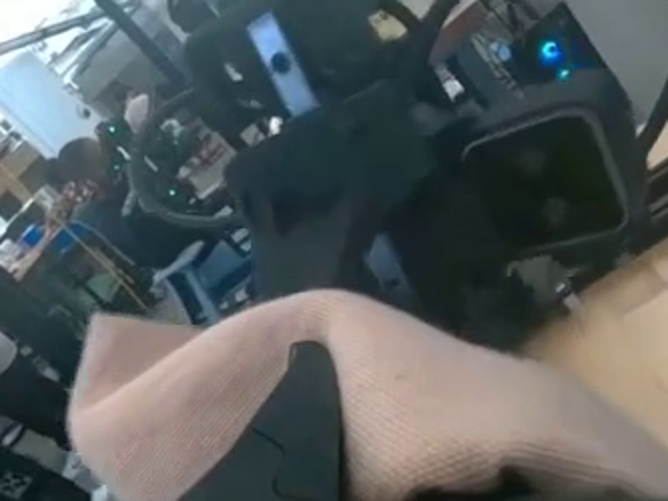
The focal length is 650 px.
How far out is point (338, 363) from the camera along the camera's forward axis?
0.300 feet

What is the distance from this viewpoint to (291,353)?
10.2cm

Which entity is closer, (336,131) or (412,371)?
(412,371)

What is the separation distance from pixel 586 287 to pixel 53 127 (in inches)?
166.32

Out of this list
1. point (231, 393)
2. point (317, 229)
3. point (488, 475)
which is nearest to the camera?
point (488, 475)

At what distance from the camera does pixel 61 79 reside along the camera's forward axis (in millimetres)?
4189

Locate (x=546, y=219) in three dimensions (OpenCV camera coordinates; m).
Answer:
(0.073, -0.011, 0.230)

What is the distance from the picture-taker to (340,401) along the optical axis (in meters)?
0.08

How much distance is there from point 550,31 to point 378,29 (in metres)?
2.64

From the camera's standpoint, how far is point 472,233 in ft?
0.77

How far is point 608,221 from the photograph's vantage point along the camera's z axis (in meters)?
0.22

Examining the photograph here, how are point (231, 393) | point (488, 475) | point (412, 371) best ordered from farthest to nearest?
point (231, 393) → point (412, 371) → point (488, 475)

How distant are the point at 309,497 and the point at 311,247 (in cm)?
12.2

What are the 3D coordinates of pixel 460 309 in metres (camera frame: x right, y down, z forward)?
(0.042, 0.020, 0.222)

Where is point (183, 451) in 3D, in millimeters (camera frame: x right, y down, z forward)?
(-26, 34, 107)

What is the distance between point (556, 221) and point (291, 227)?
0.321ft

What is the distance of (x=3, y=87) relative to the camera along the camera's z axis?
402.2 centimetres

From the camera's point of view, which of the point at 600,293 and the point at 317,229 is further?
the point at 600,293

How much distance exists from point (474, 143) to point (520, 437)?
17.0 centimetres

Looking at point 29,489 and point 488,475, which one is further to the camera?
point 29,489

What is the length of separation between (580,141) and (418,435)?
0.554 feet

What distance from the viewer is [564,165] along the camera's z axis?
0.22m

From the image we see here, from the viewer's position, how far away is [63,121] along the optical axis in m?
4.20
